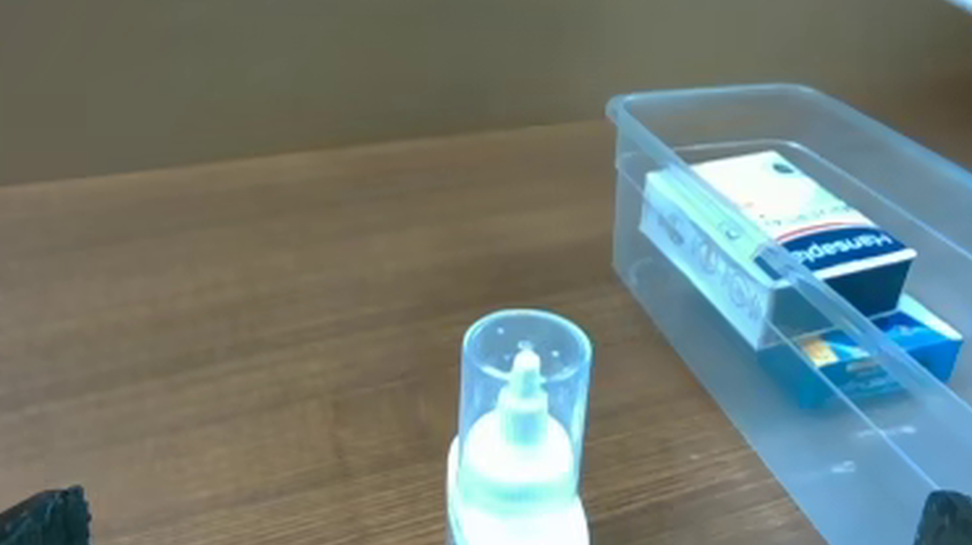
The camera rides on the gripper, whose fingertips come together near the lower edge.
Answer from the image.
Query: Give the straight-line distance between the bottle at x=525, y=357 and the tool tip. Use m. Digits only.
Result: 0.095
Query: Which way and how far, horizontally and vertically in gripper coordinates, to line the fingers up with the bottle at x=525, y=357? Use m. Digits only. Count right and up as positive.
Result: 0.004, -0.036
